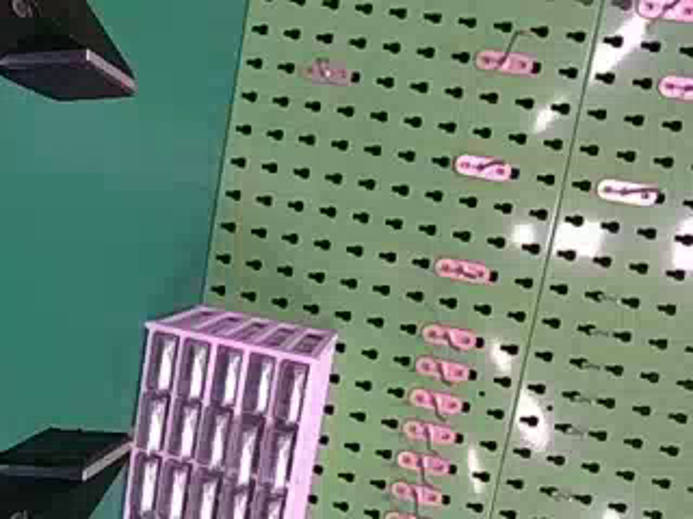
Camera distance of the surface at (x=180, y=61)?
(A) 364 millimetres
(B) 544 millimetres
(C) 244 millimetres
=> (B)
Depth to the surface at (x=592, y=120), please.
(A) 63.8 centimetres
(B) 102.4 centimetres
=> (A)
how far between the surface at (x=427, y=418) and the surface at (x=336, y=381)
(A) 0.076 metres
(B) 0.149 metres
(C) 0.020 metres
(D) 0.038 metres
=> (B)
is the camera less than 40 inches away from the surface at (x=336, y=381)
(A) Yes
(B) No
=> (A)
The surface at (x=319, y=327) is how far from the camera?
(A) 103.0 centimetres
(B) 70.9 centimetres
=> (B)
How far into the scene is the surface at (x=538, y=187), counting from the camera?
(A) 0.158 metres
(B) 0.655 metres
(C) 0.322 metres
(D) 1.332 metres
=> (B)
